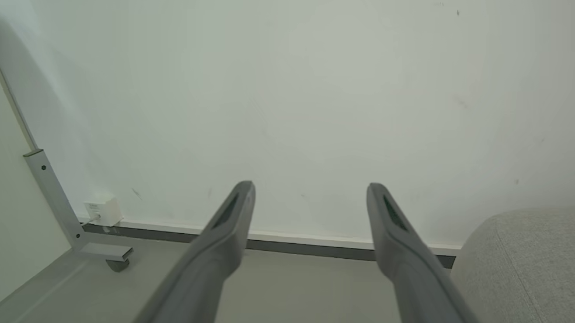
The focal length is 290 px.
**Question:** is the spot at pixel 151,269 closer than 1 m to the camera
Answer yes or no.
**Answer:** yes

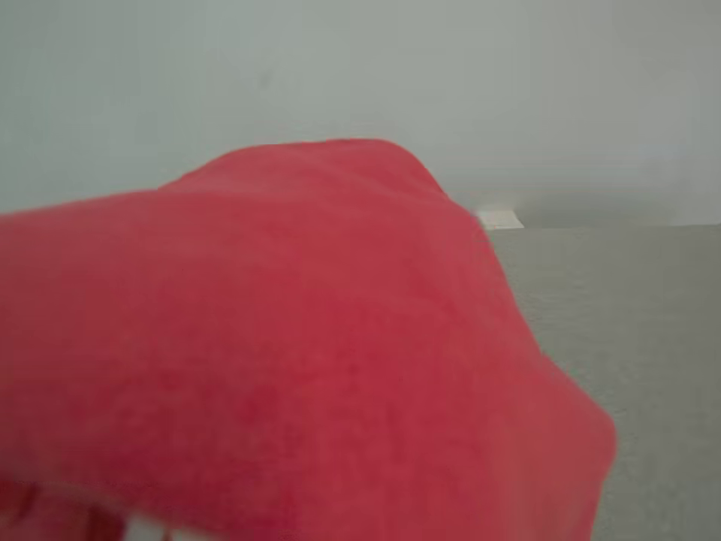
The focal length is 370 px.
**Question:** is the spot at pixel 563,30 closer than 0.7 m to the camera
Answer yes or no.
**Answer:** yes

